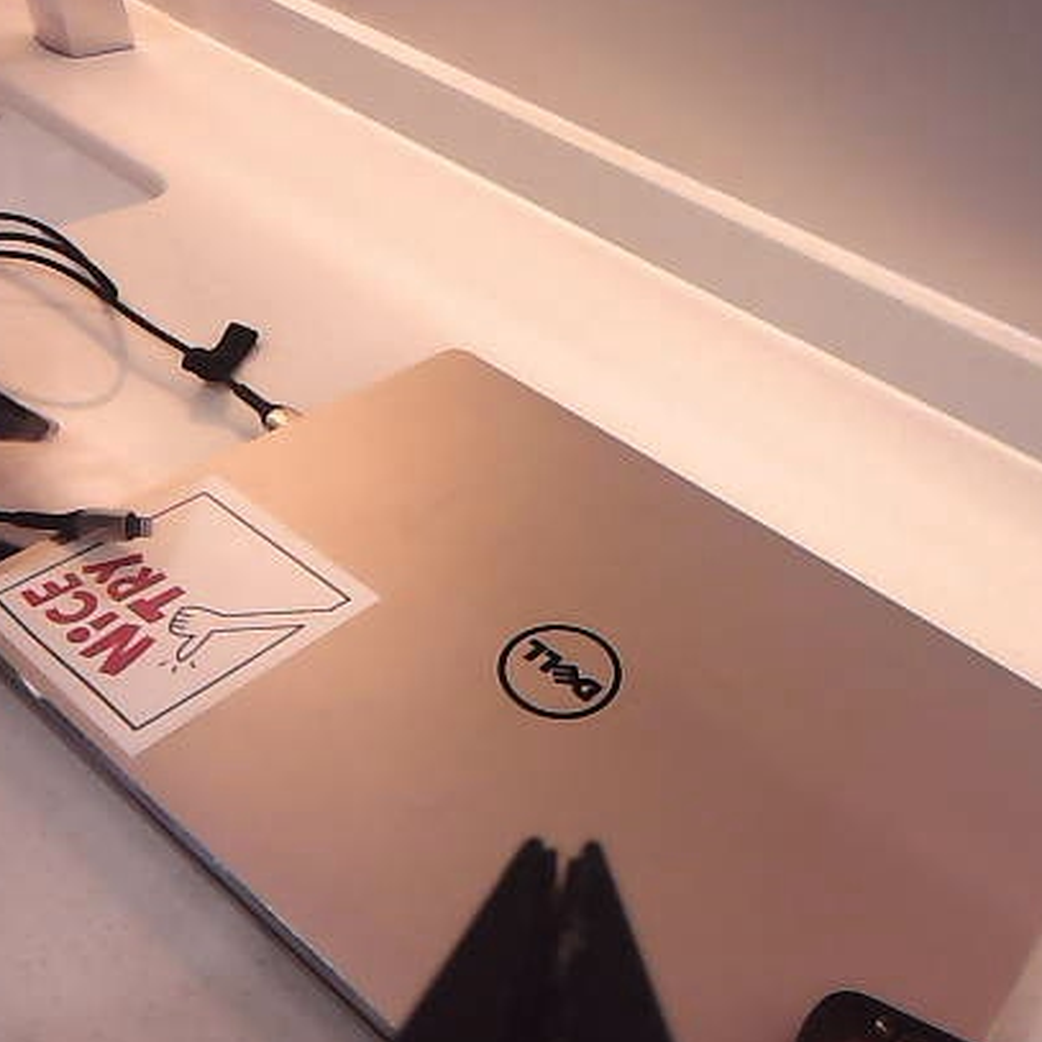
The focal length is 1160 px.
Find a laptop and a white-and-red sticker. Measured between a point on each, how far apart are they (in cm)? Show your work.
Laptop: at (431, 628), depth ≈ 38.4 cm
White-and-red sticker: at (157, 623), depth ≈ 36.8 cm
Offset in the image plane ≈ 8.3 cm
Depth offset = 38.4 − 36.8 = 1.6 cm
Distance = √(offset in the image plane² + depth offset²) = √(8.3² + 1.6²) = 8.5 cm
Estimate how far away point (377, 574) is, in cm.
40.0
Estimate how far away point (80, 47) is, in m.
0.755
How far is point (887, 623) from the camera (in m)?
0.420
